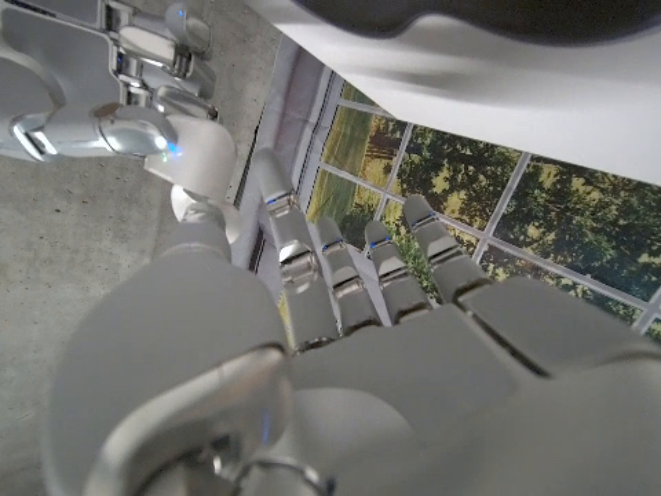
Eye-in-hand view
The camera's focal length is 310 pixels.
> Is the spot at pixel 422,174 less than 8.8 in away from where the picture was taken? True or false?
False.
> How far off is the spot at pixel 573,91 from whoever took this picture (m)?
Its depth is about 0.137 m.
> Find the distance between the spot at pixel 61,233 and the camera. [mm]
726 mm, roughly.
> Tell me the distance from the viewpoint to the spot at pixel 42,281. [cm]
About 73.7 cm.
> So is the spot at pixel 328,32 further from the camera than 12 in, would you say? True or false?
False.
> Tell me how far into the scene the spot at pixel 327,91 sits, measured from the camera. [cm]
It's 70.2 cm away.
